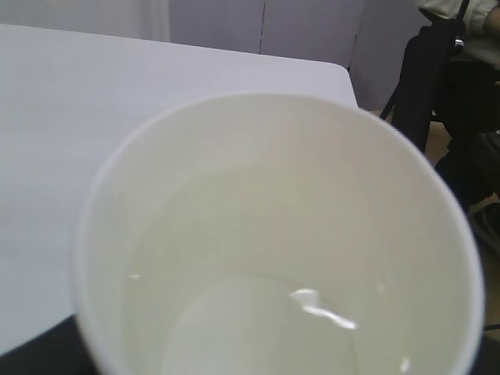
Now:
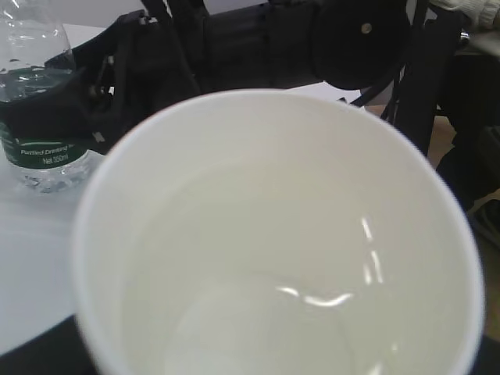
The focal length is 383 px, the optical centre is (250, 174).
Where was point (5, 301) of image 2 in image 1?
out of view
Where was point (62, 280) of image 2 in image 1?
[55, 287]
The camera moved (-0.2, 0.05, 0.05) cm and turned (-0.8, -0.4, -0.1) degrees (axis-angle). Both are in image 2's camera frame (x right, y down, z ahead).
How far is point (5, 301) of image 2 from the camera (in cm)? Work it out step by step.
In image 1: out of view, so can't triangulate
Depth ~ 24.2 cm
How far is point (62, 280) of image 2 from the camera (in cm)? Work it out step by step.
In image 1: (55, 287)
Lens distortion: small
Without the rotation = (55, 287) rotated by (0.8, 0.4, 0.1) degrees = (59, 280)
Shift in x = 59 - 62 = -3 px, too small to triangulate
Depth ~ 25.7 cm
